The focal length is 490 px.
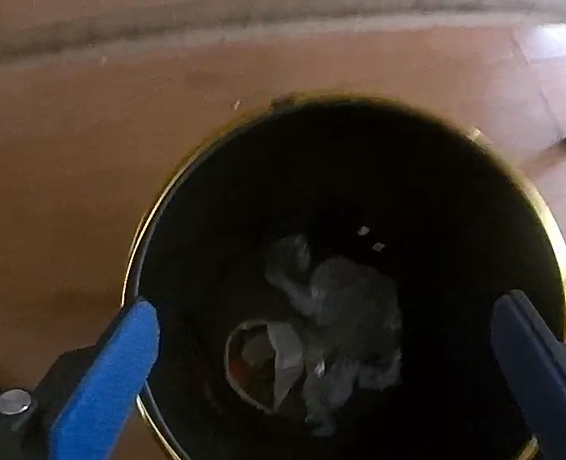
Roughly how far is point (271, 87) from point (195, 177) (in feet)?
1.13

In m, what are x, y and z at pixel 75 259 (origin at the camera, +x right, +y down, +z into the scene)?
(-0.220, 0.036, 0.491)

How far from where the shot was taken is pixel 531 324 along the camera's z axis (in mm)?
94

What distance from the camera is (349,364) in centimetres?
45.9

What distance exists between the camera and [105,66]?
1.840ft

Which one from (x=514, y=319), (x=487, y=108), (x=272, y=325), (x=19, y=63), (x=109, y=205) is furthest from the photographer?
(x=487, y=108)

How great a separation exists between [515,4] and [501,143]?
0.25 m

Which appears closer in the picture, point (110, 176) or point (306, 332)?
point (306, 332)

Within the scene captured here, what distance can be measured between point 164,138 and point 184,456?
39.8 cm

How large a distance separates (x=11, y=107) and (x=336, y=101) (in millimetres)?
458

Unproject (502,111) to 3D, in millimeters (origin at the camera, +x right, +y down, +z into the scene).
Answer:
(290, -153, 593)

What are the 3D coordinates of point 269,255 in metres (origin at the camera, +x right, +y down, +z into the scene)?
(-0.012, 0.024, 0.461)

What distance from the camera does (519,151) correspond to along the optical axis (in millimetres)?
577

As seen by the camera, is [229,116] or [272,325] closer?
[272,325]

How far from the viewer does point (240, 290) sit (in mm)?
462

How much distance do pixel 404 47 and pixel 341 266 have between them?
12.87 inches

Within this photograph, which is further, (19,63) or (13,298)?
(13,298)

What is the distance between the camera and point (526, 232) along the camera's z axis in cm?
27.7

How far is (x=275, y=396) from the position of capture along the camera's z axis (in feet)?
1.47

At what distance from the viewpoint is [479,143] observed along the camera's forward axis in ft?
0.89

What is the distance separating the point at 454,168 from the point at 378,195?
0.09 meters

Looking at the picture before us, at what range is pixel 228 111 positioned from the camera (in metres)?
0.56

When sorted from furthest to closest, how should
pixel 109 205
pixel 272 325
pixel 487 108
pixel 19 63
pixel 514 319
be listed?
pixel 487 108, pixel 109 205, pixel 272 325, pixel 19 63, pixel 514 319
